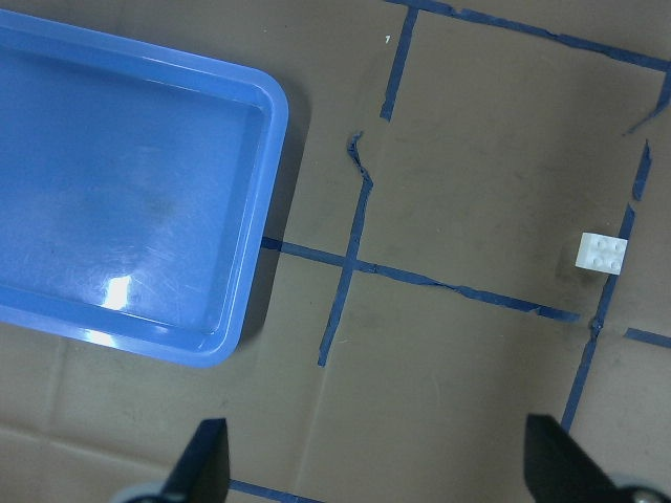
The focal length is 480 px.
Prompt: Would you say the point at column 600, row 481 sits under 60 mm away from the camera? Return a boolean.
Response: False

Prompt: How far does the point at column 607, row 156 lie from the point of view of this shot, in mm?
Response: 435 mm.

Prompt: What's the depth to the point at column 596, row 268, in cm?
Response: 43 cm.

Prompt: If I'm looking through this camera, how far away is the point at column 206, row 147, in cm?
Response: 44 cm.

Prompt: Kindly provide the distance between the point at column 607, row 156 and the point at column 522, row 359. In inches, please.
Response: 8 in.

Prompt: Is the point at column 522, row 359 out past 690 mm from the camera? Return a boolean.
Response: False

